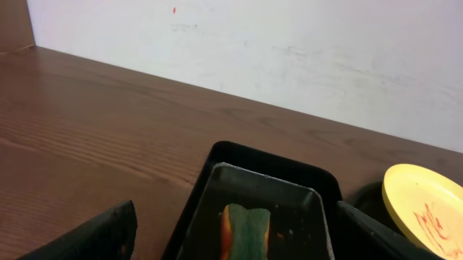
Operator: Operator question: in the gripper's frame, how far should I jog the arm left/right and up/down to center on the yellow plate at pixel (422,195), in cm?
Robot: right 30.7 cm; down 18.9 cm
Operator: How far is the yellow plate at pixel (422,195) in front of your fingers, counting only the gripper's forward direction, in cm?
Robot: 22.3 cm
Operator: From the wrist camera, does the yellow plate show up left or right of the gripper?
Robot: right
